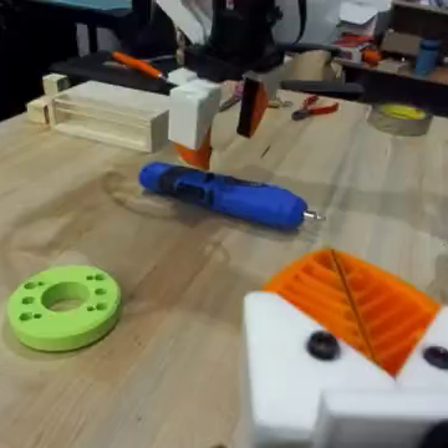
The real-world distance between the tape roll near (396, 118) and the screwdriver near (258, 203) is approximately 42.3 centimetres.
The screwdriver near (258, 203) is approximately 4.3 centimetres in width.
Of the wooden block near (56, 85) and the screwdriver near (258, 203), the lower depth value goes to the screwdriver.
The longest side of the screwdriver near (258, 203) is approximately 22.7 centimetres.
